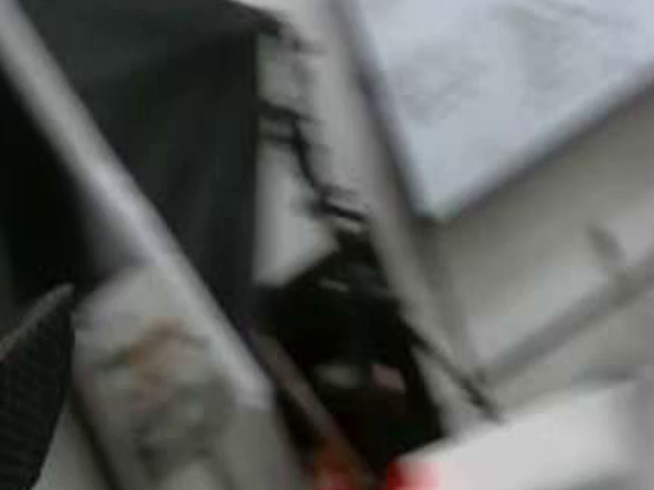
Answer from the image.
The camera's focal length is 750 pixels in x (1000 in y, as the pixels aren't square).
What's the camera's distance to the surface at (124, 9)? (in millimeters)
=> 1143 mm
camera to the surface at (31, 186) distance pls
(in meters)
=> 1.071 m
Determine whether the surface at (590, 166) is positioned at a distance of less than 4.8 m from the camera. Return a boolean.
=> true
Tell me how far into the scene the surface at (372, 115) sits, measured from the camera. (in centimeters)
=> 252.5 cm
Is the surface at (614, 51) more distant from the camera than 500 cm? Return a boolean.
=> false
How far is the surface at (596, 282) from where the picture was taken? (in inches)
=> 105.9 in
